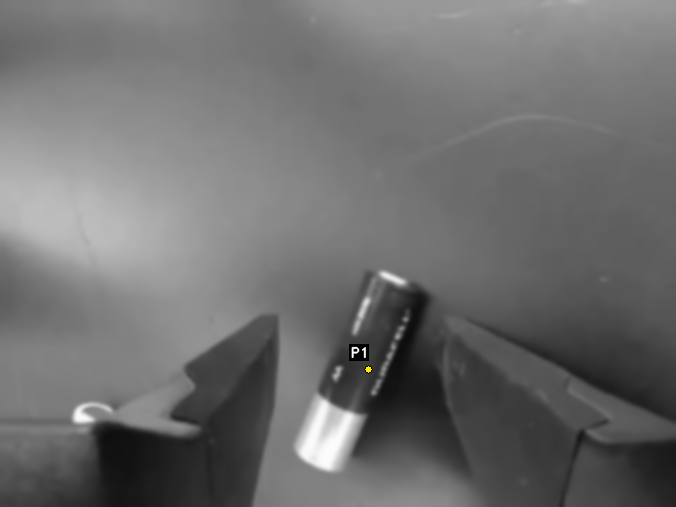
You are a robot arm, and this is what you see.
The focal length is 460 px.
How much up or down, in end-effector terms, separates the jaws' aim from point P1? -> Down by 7 mm.
